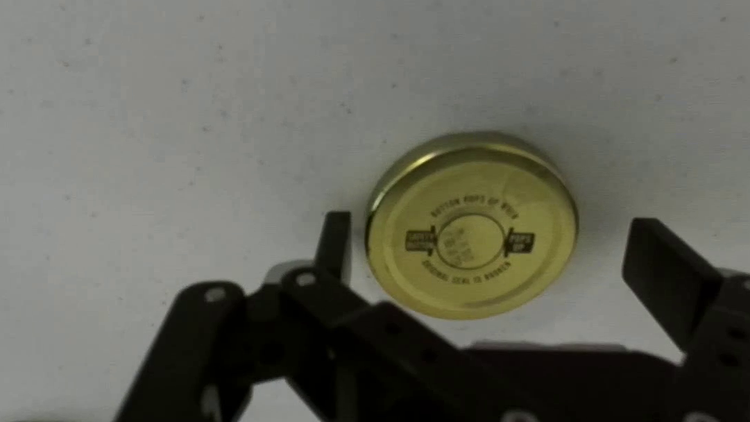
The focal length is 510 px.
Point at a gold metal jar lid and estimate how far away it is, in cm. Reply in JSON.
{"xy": [473, 212], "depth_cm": 15.2}
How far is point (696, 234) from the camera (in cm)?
17.6
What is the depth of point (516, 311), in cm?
19.0
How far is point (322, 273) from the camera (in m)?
0.116
